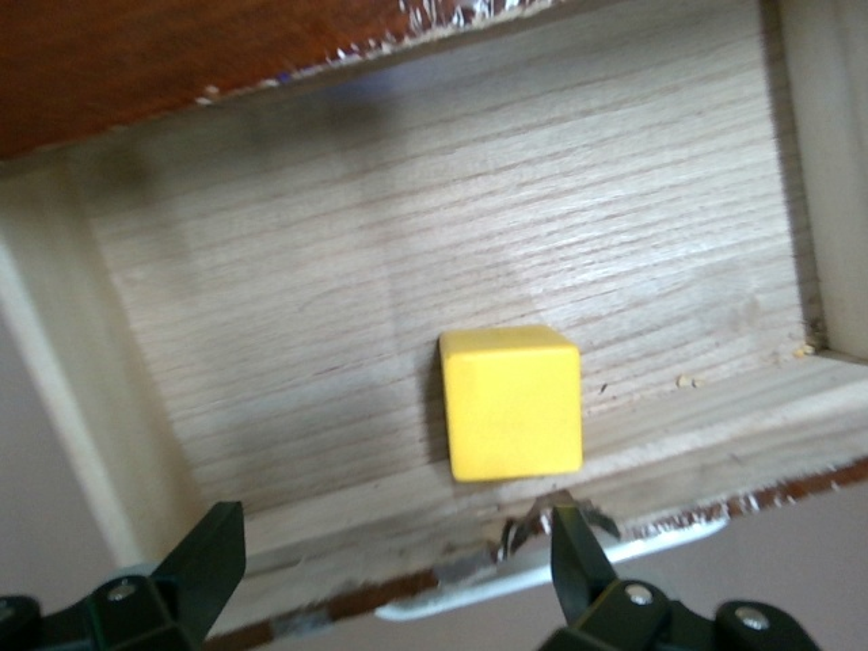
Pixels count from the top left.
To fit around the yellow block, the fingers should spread 48 mm.
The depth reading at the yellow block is 186 mm.
